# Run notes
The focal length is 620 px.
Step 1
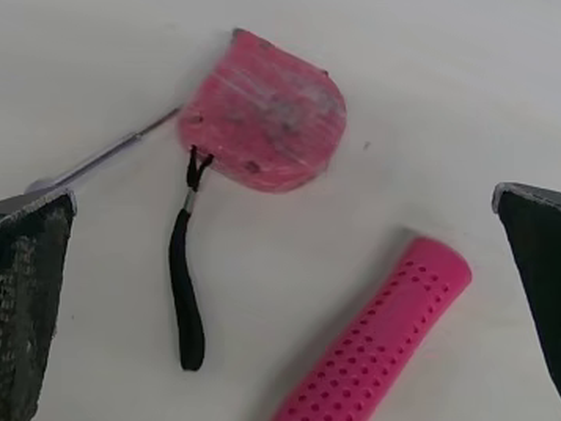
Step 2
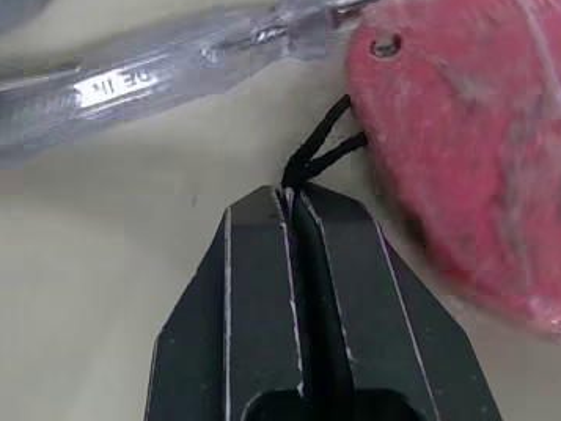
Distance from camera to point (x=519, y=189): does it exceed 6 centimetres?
Yep.
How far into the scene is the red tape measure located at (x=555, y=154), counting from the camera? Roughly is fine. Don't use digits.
Nine centimetres.
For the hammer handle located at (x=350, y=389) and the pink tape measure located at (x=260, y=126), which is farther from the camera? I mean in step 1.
The pink tape measure.
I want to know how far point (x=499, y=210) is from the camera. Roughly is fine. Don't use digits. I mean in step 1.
Eleven centimetres.
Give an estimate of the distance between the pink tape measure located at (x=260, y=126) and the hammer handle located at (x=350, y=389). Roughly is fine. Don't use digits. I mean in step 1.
Ten centimetres.
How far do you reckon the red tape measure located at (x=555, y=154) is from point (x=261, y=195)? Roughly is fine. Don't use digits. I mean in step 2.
Four centimetres.
